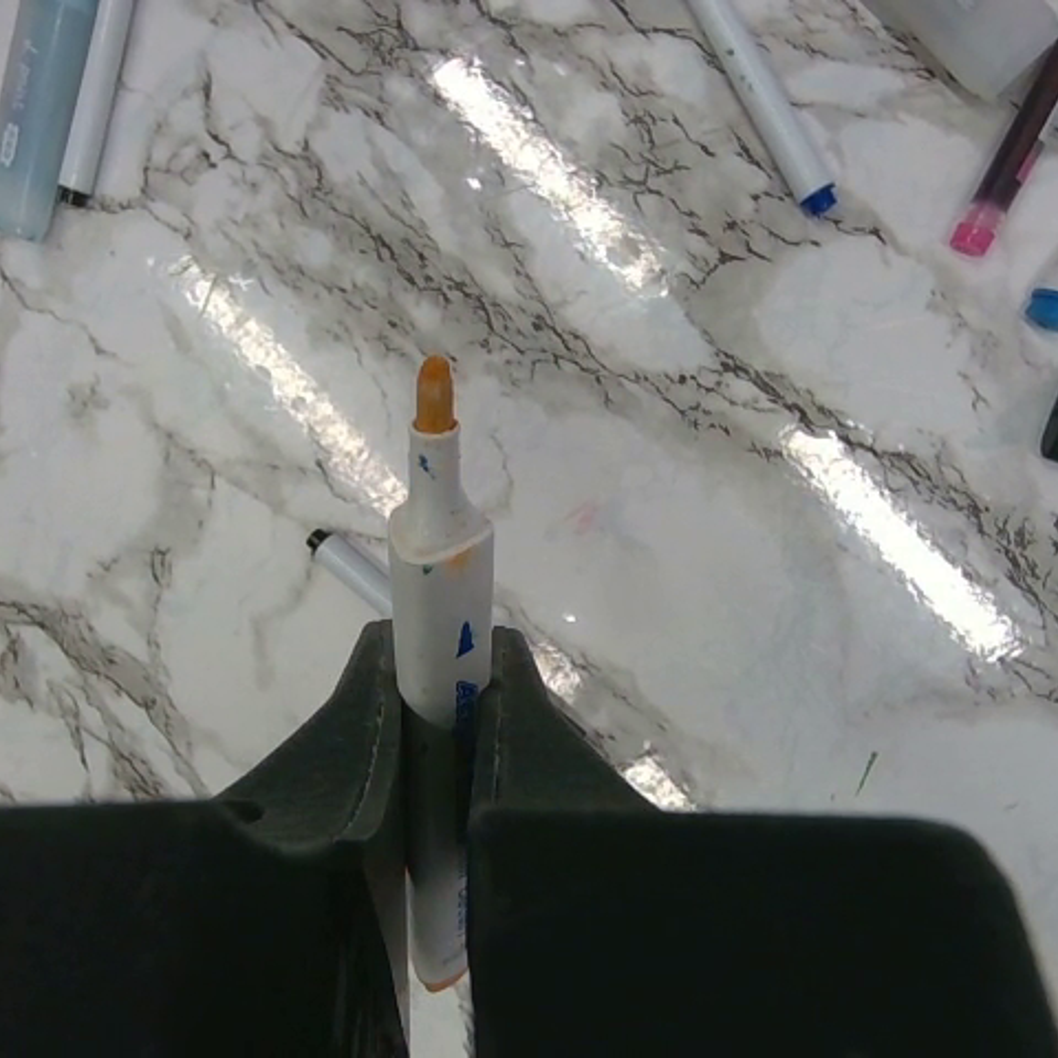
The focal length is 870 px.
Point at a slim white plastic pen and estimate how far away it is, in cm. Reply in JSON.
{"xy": [437, 534], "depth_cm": 9.7}
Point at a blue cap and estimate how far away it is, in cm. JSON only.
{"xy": [1050, 309], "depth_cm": 21.7}
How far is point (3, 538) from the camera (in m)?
0.306
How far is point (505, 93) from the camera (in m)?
0.250
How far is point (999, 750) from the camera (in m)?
0.240
